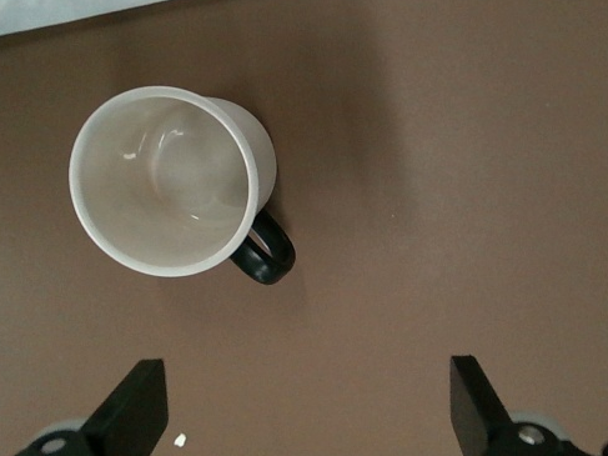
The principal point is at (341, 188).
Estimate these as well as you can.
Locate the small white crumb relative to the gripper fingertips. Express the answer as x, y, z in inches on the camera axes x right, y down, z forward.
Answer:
(-4.3, 4.9, 7.4)
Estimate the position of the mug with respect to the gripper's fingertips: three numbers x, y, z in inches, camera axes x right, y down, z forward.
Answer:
(-4.1, -2.6, 6.3)
